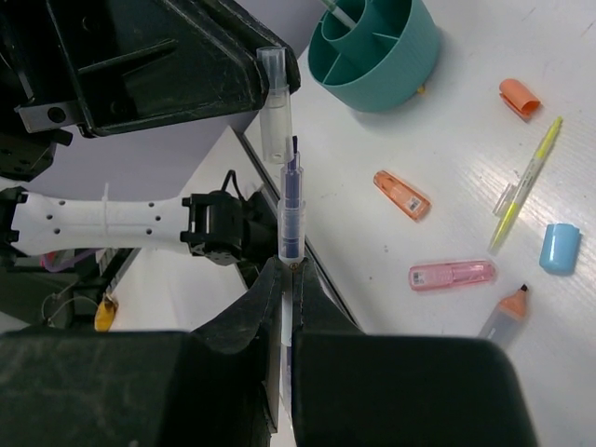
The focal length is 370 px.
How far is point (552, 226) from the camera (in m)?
0.320
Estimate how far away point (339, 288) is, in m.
0.472
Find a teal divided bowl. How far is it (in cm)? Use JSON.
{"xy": [382, 65], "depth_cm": 39.3}
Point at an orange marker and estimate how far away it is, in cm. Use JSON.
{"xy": [408, 199], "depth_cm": 42.2}
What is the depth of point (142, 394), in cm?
3.0
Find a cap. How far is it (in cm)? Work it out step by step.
Location: (562, 237)
Edges: (555, 274), (566, 223)
Size in the image = √((566 − 555)² + (274 − 223)²) = 52 px
True size ≈ 4.5 cm
Distance = focal length × true size / size in the image = 370 × 4.5 / 52 = 32.0 cm
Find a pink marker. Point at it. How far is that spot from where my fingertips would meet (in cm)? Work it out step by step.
Where the fingertips would meet: pixel (291, 267), depth ≈ 14.9 cm
Pink marker: pixel (431, 277), depth ≈ 38.3 cm
Ahead = object depth − fingertip depth = 38.3 − 14.9 = 23.4 cm
Right of the fingertips ≈ 13.8 cm
Down from the fingertips ≈ 4.0 cm
Total distance = √(ahead² + right² + down²) = √(23.4² + 13.8² + 4.0²) = 27.5 cm
